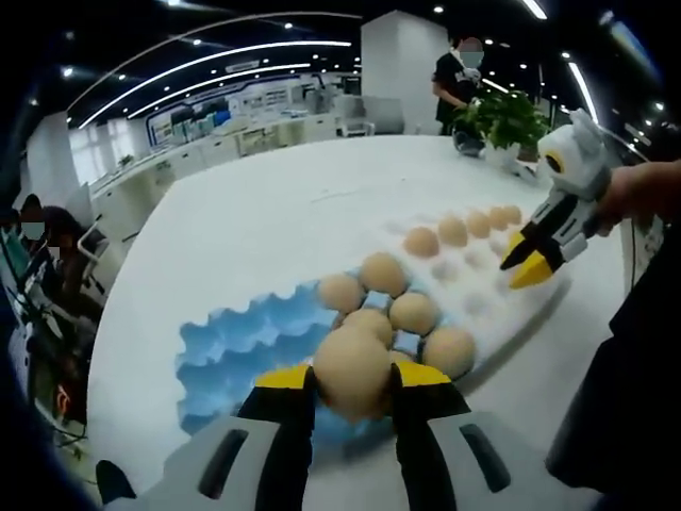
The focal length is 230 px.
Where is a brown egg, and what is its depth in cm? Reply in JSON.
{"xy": [381, 274], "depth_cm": 20.3}
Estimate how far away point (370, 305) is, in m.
0.19
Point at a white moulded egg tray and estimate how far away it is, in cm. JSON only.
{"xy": [464, 281], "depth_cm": 21.2}
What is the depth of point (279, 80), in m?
3.46
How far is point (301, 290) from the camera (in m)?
0.21
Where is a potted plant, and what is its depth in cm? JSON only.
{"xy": [507, 119], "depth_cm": 51.1}
